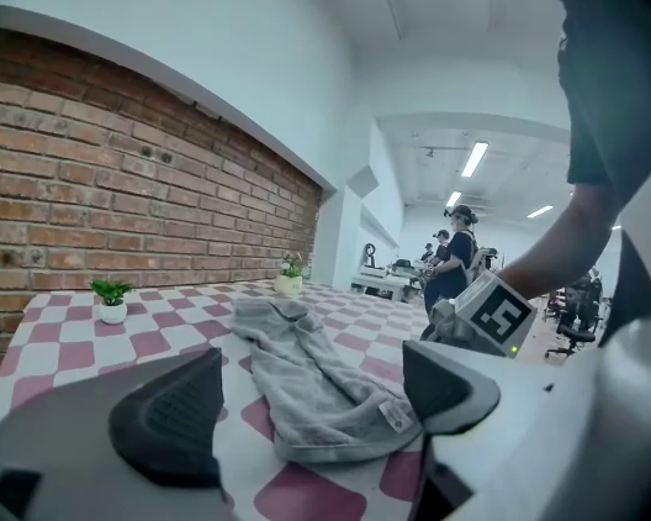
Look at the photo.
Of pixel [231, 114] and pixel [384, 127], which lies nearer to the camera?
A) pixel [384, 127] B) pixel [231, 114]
B
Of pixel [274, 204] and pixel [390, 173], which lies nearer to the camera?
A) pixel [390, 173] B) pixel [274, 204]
B
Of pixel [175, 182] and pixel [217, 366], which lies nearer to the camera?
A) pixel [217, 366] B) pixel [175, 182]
A
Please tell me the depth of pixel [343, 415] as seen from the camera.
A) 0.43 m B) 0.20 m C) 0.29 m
B
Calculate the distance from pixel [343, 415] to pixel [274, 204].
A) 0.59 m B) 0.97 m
B
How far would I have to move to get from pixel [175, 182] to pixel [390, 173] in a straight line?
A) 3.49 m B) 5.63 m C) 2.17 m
A
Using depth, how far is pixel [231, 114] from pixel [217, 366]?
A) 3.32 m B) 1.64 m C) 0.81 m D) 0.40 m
C
